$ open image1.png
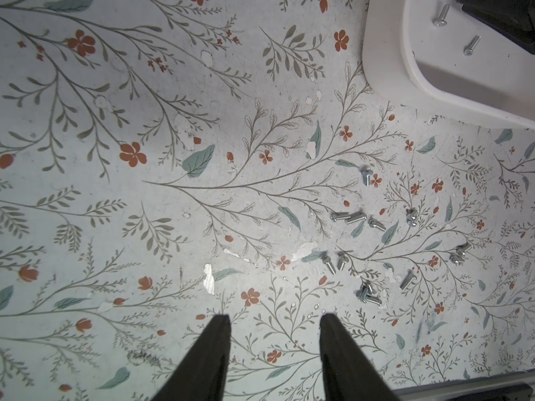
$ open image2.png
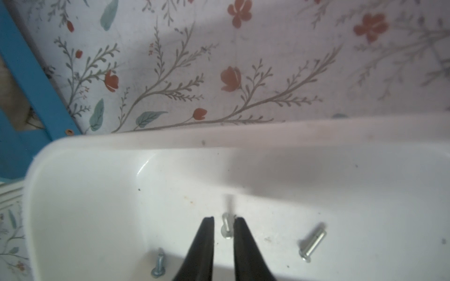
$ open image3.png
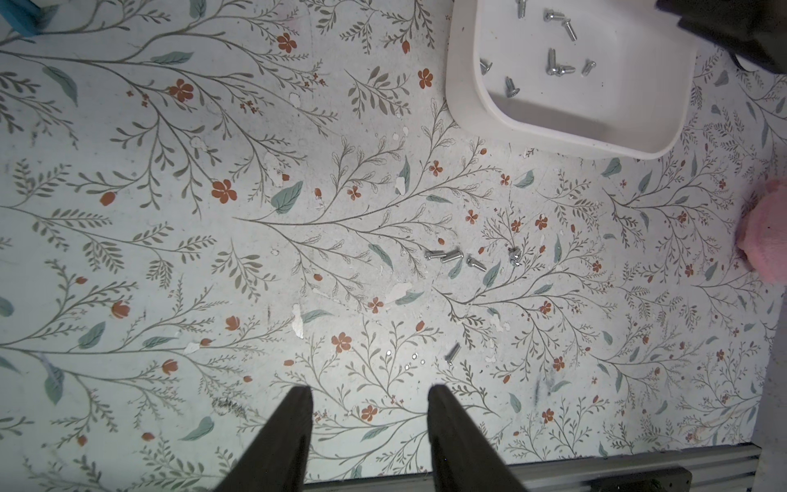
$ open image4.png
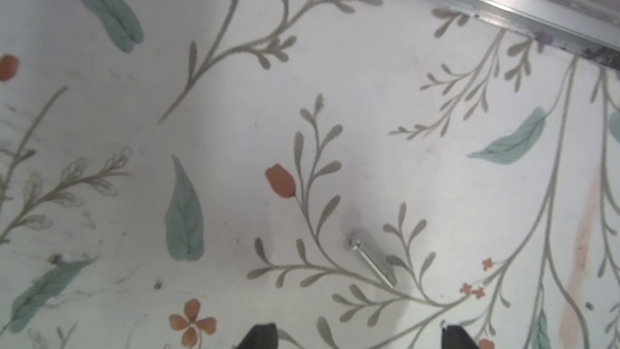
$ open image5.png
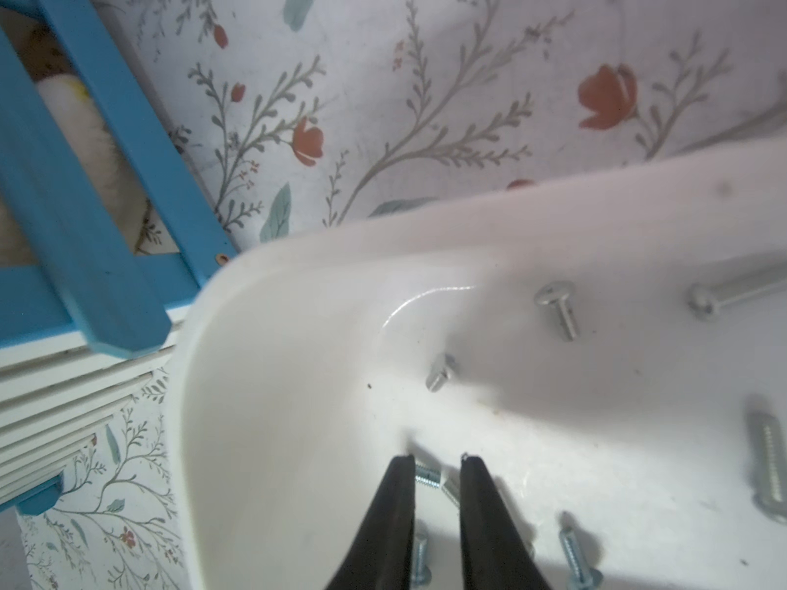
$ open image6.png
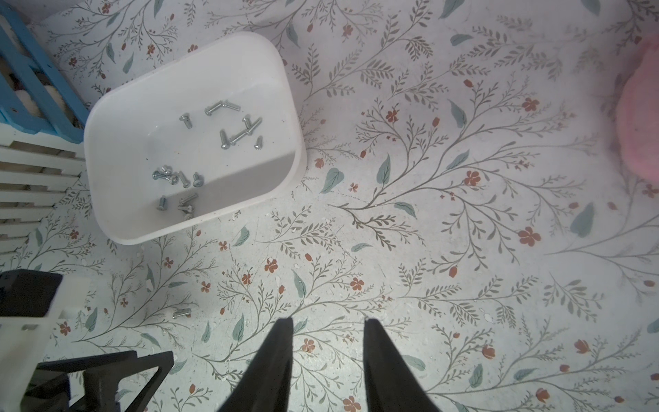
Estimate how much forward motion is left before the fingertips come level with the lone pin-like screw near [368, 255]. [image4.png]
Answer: 2.5 cm
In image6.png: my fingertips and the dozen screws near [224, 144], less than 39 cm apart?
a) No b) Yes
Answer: b
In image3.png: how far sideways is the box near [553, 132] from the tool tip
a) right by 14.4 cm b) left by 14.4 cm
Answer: a
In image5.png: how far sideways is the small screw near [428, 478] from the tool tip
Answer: Left by 0.4 cm
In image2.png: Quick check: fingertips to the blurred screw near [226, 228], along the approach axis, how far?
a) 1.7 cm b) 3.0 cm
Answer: a
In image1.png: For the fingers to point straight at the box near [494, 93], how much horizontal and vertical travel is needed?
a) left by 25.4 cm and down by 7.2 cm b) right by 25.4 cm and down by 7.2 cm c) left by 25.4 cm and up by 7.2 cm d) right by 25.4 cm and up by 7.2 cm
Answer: d
